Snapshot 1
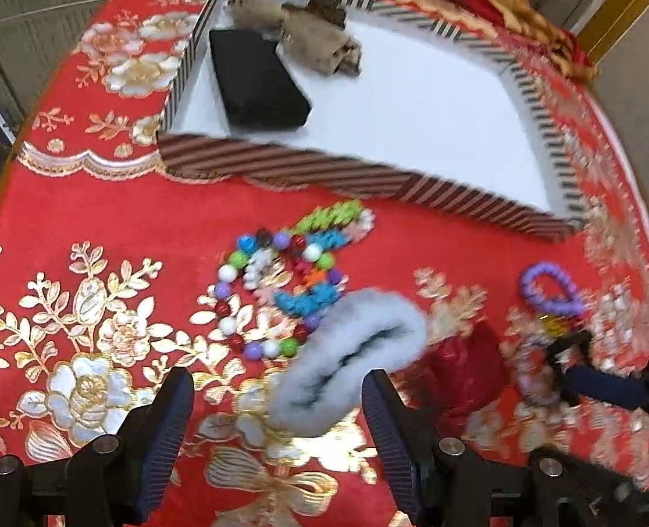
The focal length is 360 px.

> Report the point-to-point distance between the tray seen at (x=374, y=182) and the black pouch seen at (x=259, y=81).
Approximately 3.8 inches.
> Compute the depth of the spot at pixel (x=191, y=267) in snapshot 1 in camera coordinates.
Approximately 7.3 inches.
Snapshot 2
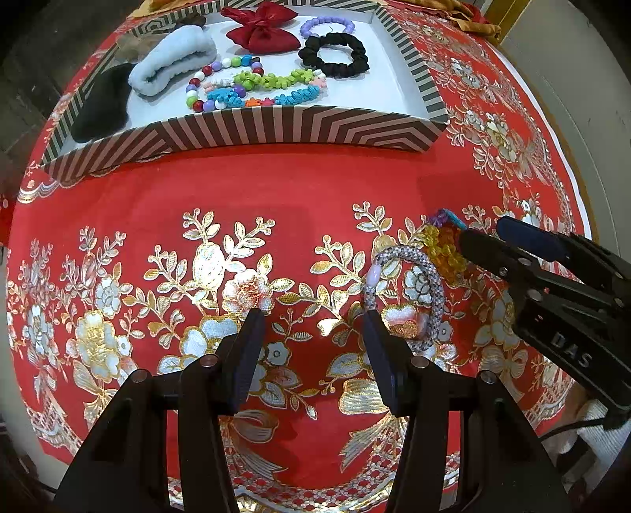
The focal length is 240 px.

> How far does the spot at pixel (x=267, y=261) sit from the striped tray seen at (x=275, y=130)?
Approximately 3.1 inches.
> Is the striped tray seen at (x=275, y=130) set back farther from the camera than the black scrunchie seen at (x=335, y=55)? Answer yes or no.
No.
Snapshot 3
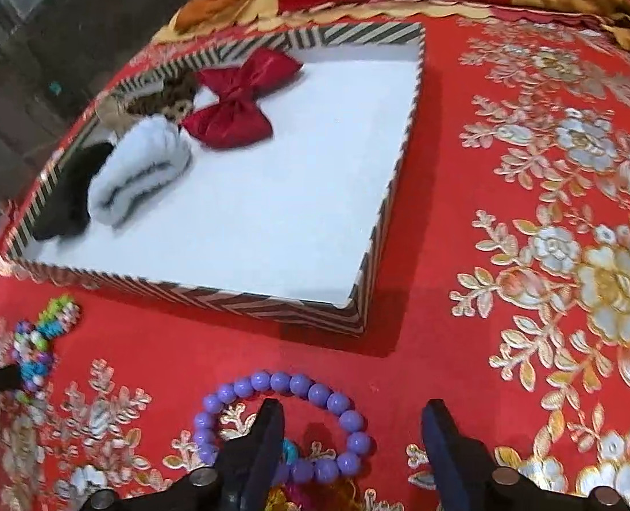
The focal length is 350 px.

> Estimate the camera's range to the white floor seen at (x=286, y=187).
Approximately 8.0 inches.
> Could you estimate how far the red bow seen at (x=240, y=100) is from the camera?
Approximately 9.6 inches.
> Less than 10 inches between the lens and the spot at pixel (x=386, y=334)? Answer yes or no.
Yes.
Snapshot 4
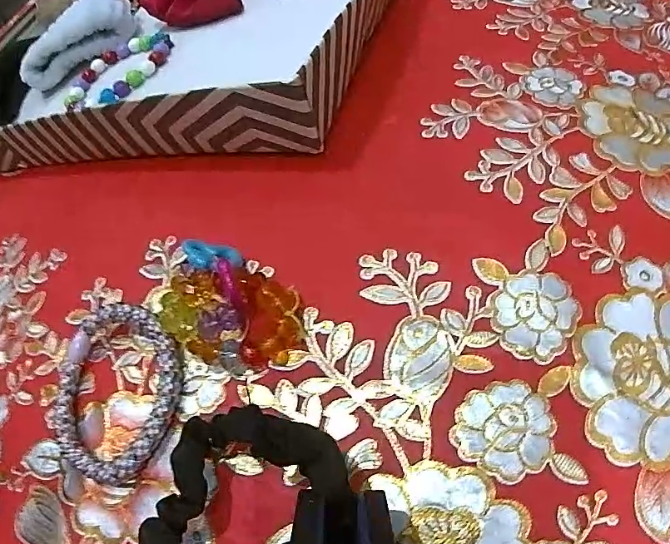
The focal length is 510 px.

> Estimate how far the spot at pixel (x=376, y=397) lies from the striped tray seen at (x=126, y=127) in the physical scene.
Approximately 6.1 inches.
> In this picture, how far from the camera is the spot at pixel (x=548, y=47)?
Approximately 8.4 inches.
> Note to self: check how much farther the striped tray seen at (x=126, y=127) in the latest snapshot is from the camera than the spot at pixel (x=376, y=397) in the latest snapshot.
Approximately 2.4 inches.
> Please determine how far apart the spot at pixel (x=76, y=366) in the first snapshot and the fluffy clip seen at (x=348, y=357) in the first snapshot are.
Approximately 5.5 inches.
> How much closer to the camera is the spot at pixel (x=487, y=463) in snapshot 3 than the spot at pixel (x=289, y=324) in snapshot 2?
2.3 inches.
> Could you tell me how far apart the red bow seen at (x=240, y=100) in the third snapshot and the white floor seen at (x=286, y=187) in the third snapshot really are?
Approximately 3.8 inches.
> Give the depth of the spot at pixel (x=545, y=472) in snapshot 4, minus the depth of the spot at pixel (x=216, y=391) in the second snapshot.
2.1 inches.
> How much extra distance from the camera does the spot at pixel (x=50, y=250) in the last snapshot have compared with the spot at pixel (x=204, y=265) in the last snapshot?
Approximately 2.1 inches.
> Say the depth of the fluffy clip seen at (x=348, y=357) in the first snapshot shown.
Approximately 5.9 inches.
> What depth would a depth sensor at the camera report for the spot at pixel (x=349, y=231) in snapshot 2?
Approximately 5.5 inches.
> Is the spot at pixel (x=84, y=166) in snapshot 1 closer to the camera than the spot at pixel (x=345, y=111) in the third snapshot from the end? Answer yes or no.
No.
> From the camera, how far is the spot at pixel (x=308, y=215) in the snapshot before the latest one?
Approximately 7.4 inches.
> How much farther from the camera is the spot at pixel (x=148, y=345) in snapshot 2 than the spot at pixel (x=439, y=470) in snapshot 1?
1.8 inches.
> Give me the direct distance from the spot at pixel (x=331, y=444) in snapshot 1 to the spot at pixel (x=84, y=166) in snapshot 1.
Approximately 8.8 inches.
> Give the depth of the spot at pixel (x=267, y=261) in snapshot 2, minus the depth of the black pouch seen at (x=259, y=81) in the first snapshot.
-2.7 inches.
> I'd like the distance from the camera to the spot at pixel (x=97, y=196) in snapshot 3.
Approximately 8.5 inches.
